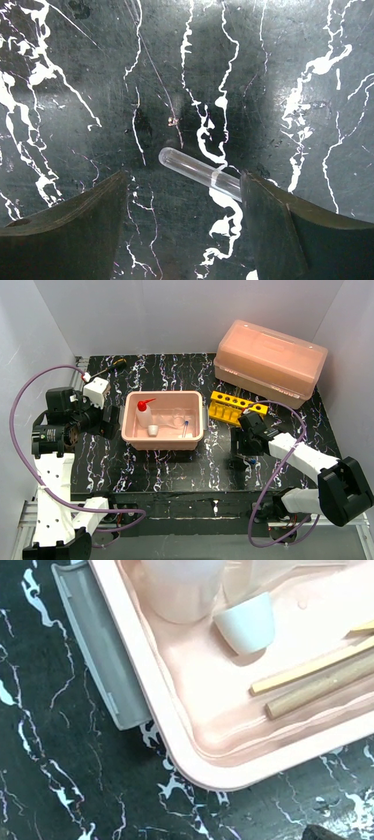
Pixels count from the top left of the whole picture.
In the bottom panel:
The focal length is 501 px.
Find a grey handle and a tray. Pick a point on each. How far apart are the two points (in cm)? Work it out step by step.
Grey handle: at (99, 647), depth ≈ 28.8 cm
Tray: at (369, 721), depth ≈ 26.2 cm
Difference across the image ≈ 15.2 cm
Depth difference = 28.8 - 26.2 = 2.6 cm
Straight-line distance = sqrt(difference across the image^2 + depth difference^2) = sqrt(15.2^2 + 2.6^2) = 15.4 cm
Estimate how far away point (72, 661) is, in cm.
41.6
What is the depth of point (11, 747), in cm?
41.9
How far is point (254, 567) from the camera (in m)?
0.404
